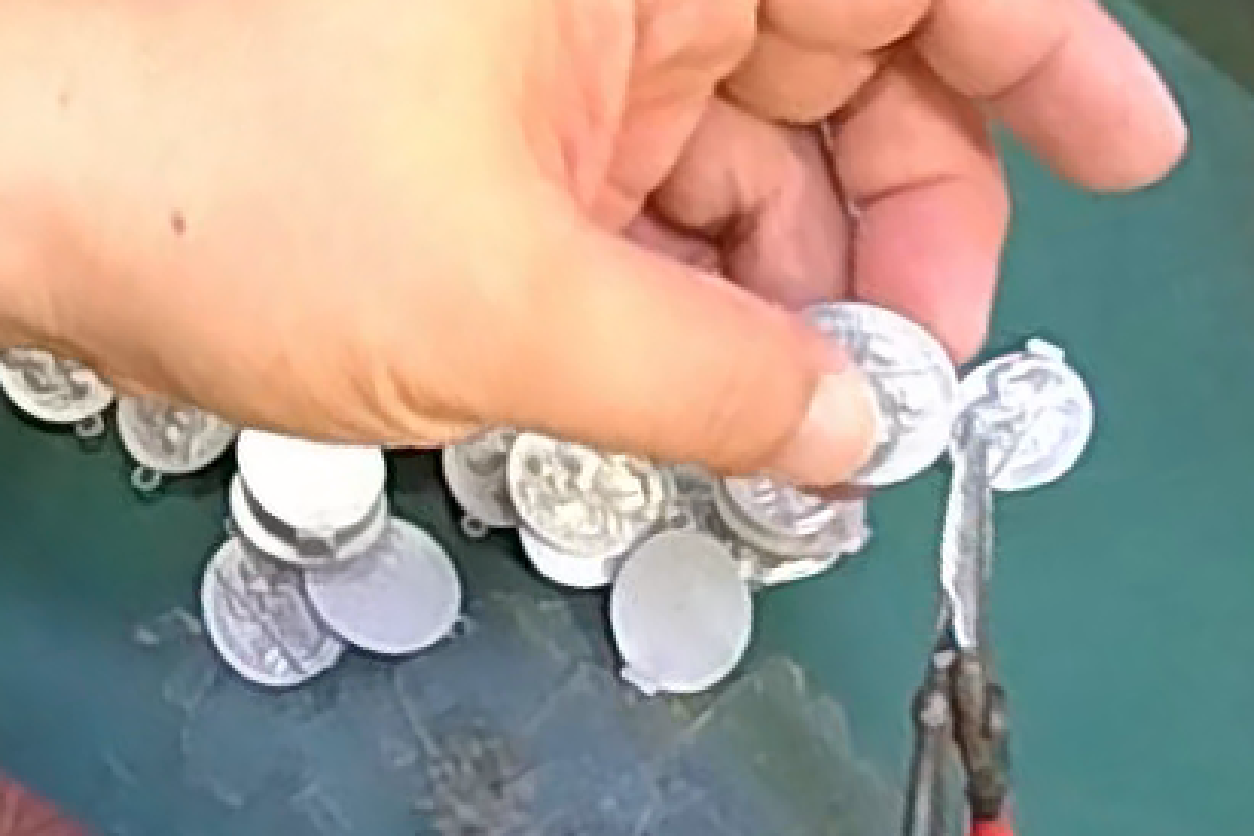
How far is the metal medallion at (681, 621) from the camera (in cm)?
30.3
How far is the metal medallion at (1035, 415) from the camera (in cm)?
31.4
